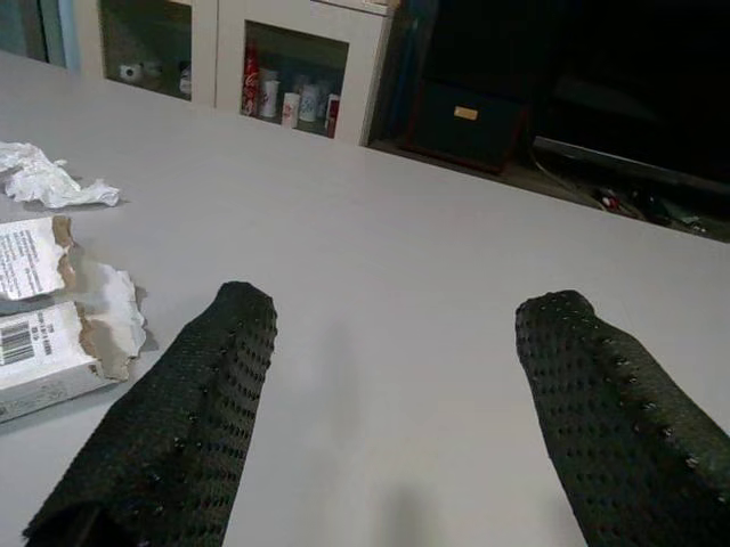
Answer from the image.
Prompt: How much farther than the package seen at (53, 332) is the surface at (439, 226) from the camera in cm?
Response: Roughly 23.8 cm.

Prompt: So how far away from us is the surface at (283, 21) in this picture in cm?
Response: 95.0 cm or so.

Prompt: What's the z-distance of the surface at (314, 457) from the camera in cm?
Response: Looks like 18.8 cm.

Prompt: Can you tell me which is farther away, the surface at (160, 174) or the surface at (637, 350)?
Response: The surface at (160, 174), it's more distant.

